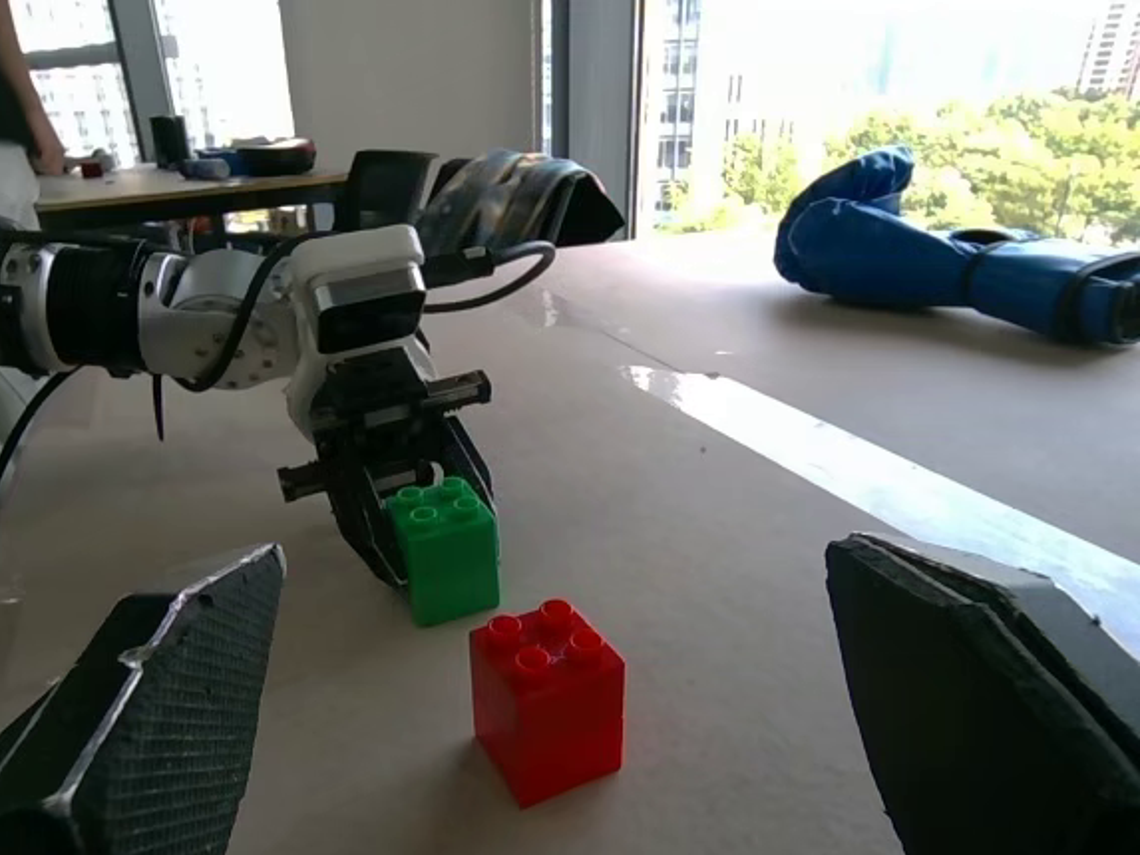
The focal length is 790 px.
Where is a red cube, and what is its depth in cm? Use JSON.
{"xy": [548, 694], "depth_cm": 19.0}
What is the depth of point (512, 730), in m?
0.196
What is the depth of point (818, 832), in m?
0.190
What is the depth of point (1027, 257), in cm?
50.6
